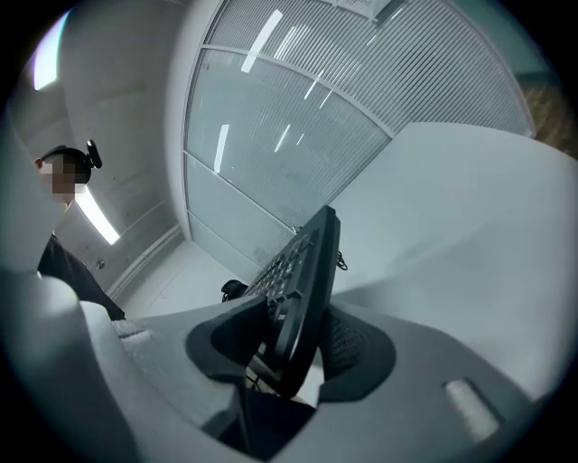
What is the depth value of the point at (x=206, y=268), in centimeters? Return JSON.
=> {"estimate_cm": 262.8}
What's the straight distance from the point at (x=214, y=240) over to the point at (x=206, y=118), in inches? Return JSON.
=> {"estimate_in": 72.0}
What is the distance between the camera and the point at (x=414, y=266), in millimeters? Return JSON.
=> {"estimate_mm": 168}
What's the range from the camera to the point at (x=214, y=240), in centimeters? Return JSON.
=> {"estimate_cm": 218.8}
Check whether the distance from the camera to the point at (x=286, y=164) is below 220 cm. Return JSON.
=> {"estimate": true}
